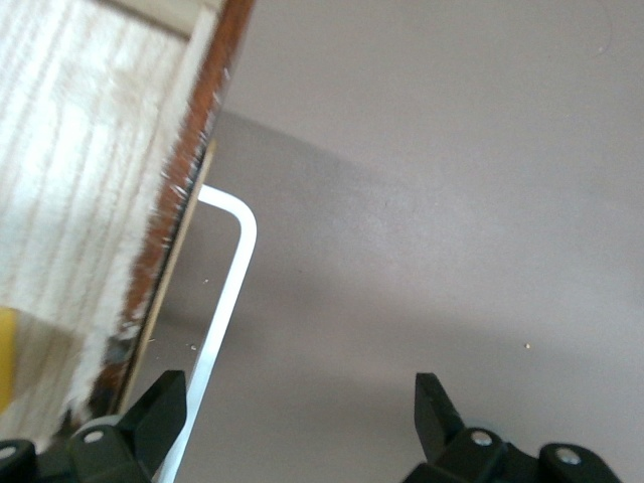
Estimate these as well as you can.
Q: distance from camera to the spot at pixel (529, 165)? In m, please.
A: 0.367m.
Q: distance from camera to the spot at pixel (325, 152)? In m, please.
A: 0.323m.
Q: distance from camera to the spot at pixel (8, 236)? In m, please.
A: 0.183m.
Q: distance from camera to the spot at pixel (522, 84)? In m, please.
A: 0.360m.
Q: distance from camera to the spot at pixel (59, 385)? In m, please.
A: 0.187m.
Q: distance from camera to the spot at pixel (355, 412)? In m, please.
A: 0.342m.
